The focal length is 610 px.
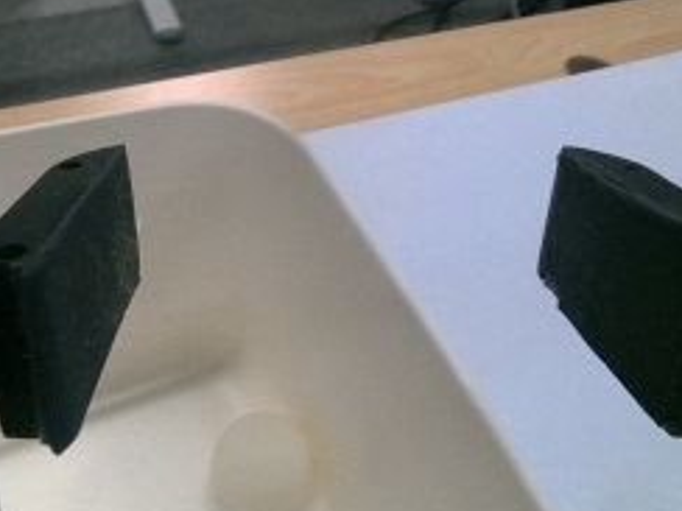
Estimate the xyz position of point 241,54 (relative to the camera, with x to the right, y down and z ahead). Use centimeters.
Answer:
(-25.7, -51.9, 153.6)

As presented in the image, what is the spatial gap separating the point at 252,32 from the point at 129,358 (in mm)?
1502

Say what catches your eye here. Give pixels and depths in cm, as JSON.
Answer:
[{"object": "white ball", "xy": [264, 462], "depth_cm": 26.0}]

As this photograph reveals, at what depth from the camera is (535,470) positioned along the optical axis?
0.929ft

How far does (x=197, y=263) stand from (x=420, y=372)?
108mm

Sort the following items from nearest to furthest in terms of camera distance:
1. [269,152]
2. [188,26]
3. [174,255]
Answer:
[269,152], [174,255], [188,26]

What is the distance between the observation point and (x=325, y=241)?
6.96 inches

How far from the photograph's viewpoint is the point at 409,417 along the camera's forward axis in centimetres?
17.0

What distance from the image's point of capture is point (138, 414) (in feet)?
0.873

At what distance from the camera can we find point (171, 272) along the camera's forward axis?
0.229 metres

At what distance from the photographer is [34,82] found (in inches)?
52.89

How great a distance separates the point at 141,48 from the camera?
4.858 ft

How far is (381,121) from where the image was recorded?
415 millimetres

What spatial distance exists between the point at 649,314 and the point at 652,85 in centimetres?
47.5

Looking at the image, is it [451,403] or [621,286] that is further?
[451,403]

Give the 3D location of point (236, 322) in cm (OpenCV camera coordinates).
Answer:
(-4.6, 2.9, 26.5)

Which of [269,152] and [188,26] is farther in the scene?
[188,26]

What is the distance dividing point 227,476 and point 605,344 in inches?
7.74
